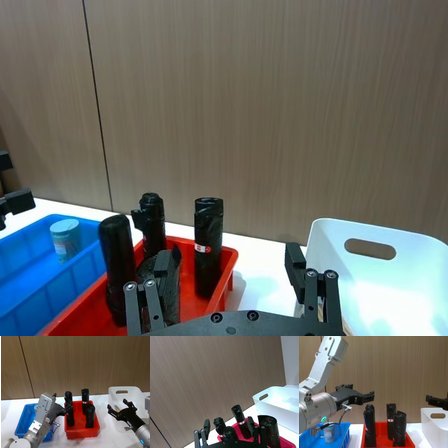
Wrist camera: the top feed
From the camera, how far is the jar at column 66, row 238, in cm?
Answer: 50.2 cm
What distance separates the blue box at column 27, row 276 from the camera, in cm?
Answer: 50.1 cm
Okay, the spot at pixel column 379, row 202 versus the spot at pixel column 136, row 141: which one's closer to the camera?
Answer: the spot at pixel column 379, row 202
